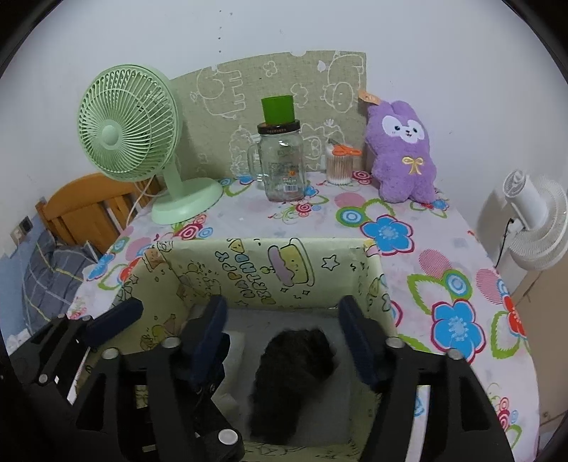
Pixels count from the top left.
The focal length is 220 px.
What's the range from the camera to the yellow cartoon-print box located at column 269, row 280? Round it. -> 18 centimetres.
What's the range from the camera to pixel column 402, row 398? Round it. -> 5 centimetres.
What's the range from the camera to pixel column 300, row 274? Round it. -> 17 centimetres.
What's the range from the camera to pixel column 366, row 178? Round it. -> 43 centimetres.
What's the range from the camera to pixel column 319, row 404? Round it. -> 14 centimetres.
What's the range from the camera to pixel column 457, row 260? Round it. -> 24 centimetres.
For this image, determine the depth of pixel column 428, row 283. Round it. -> 22 centimetres.
